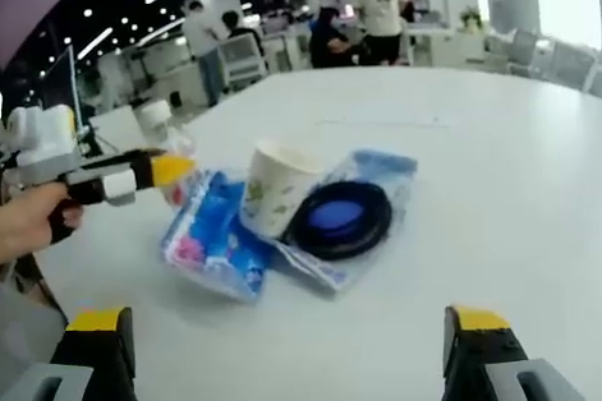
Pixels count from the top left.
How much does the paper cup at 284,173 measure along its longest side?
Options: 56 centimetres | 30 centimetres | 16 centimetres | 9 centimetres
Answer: 9 centimetres
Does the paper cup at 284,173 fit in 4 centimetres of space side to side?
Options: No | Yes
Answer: No
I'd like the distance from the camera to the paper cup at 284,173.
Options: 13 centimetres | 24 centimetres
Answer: 24 centimetres
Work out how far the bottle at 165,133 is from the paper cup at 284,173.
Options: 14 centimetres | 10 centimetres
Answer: 14 centimetres
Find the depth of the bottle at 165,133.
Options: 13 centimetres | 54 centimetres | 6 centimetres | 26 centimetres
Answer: 26 centimetres
